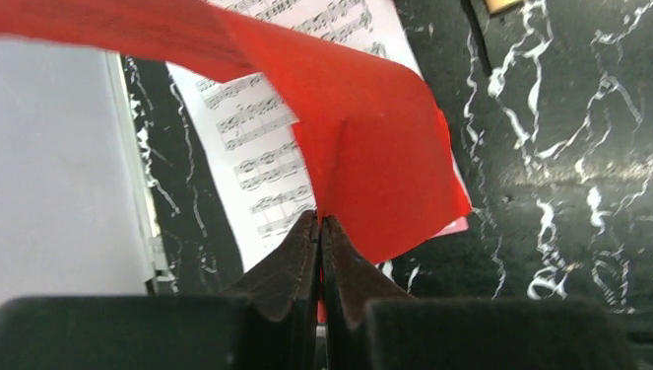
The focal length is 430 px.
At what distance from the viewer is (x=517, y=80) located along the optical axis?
1.018 ft

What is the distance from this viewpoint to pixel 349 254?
0.102 metres

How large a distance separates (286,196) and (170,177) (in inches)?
5.21

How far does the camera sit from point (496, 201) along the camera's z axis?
33.6 cm

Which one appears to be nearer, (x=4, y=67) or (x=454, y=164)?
(x=454, y=164)

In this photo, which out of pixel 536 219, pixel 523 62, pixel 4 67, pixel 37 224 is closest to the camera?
pixel 523 62

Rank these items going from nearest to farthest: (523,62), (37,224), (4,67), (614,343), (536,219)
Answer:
(614,343) < (523,62) < (536,219) < (4,67) < (37,224)

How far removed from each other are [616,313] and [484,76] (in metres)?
0.207

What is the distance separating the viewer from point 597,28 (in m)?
0.285

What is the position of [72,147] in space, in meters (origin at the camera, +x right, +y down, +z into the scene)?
(-0.270, -0.040, 0.448)

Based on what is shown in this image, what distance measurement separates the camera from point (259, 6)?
0.358 meters

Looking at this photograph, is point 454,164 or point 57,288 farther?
point 57,288

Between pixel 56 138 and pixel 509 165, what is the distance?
432mm

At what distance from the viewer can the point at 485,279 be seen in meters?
0.355

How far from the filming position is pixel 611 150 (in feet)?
0.985

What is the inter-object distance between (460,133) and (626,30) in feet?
0.420

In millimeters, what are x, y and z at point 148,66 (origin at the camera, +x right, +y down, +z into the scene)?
(-178, -118, 418)

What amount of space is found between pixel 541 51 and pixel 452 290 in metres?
0.202

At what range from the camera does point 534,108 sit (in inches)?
12.24

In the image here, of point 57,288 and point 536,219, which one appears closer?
point 536,219

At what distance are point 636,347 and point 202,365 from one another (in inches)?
15.92

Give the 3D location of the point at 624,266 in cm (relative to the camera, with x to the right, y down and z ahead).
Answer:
(22.2, 6.1, 31.6)

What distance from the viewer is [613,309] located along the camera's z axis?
1.064ft
